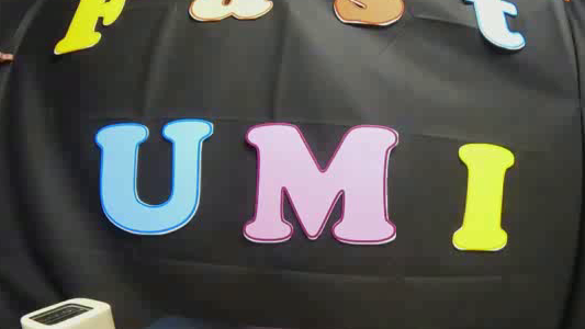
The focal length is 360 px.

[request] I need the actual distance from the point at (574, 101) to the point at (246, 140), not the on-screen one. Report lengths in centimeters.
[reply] 102 centimeters
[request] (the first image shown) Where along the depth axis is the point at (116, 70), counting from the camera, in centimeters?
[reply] 91 centimeters
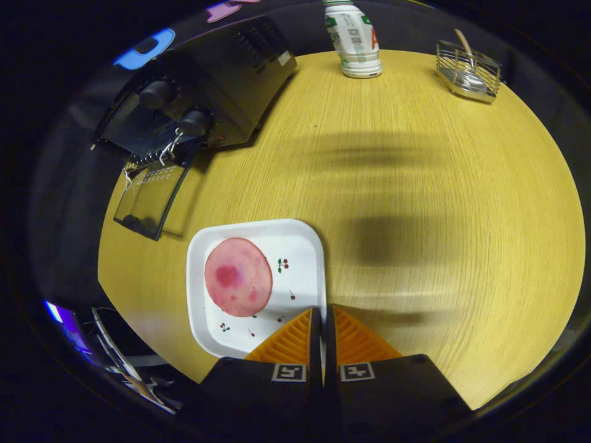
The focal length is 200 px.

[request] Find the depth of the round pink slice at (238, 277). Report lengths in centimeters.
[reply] 19 centimeters
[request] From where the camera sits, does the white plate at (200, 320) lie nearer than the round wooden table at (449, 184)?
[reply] Nope
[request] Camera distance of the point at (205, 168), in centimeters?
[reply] 28 centimeters
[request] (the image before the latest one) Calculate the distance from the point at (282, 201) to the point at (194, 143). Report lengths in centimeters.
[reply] 27 centimeters
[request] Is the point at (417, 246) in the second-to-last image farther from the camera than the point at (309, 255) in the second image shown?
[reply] Yep
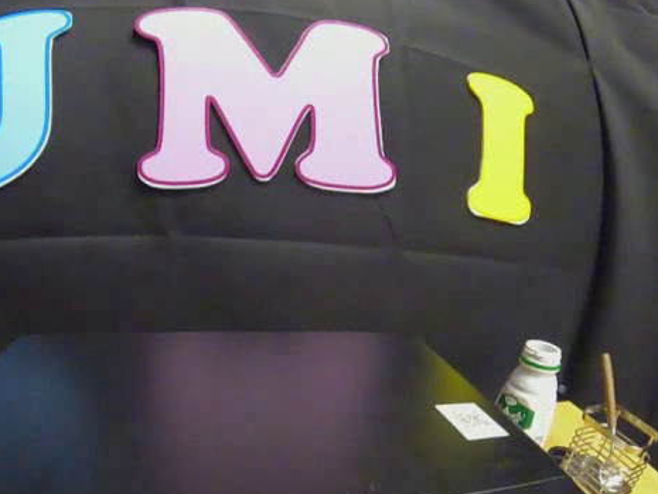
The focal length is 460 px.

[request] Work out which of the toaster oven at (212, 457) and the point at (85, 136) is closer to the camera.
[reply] The toaster oven at (212, 457)
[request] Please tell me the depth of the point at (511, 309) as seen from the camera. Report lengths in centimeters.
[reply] 85 centimeters
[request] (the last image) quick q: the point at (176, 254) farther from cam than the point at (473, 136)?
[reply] Nope
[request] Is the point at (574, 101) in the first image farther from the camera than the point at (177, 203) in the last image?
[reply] Yep
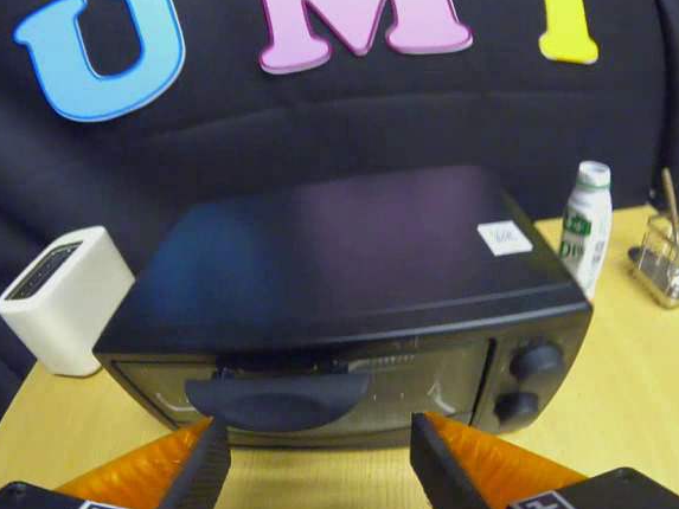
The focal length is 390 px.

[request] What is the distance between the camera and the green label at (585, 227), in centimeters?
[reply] 37 centimeters
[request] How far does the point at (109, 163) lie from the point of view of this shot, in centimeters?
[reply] 64 centimeters
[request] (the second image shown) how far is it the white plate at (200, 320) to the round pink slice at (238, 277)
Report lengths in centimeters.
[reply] 9 centimeters
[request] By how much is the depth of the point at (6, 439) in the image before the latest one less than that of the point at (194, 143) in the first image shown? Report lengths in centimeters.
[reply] 72 centimeters
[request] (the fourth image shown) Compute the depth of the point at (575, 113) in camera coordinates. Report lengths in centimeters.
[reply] 70 centimeters
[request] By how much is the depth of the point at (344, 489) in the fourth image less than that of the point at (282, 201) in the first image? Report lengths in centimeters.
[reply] 57 centimeters
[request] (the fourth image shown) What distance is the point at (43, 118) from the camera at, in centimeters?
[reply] 55 centimeters
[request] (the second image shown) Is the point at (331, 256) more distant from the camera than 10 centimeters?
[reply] Yep
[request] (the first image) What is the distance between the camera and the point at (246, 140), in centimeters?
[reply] 87 centimeters
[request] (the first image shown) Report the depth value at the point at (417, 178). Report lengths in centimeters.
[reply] 85 centimeters
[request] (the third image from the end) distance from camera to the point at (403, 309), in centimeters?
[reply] 13 centimeters
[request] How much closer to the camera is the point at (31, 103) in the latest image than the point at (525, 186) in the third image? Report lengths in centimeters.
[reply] 31 centimeters
